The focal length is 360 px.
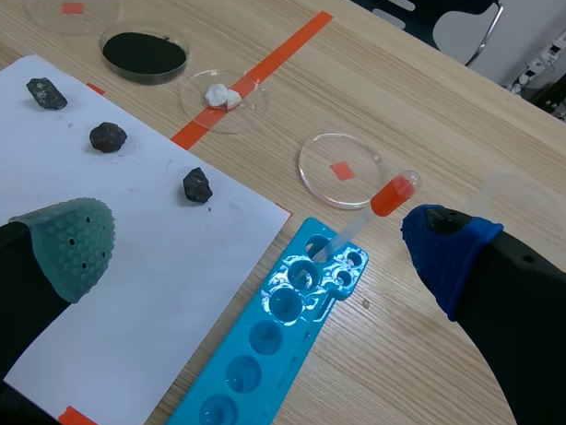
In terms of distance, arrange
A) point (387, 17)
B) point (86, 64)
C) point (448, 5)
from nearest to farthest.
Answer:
point (86, 64) < point (448, 5) < point (387, 17)

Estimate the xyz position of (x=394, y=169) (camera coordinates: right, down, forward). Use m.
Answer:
(0.119, -0.047, 0.384)

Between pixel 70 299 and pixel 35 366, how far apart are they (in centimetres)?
18.5

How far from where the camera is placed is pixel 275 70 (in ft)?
1.374

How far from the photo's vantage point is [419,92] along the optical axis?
0.460 m

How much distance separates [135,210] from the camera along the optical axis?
0.972 feet

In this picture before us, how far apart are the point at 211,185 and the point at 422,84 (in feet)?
1.066

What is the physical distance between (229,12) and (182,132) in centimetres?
21.1

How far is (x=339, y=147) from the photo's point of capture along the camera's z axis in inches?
14.98

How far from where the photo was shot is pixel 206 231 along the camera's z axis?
301 mm

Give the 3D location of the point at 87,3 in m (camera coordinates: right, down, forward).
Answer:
(-0.221, -0.236, 0.404)

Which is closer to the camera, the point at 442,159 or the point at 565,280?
the point at 565,280

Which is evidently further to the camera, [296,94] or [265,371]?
[296,94]

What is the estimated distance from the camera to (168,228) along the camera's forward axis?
295mm

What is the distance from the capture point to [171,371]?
0.805ft

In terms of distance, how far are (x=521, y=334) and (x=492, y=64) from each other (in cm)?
197.9

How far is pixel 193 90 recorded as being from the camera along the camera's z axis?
1.229ft

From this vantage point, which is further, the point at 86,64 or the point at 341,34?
the point at 341,34

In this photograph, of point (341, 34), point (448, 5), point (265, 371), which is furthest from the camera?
point (448, 5)

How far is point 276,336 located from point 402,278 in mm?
160

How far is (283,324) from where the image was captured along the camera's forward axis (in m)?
0.206

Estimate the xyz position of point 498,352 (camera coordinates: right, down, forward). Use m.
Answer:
(0.049, 0.032, 0.080)

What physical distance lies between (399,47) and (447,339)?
398mm
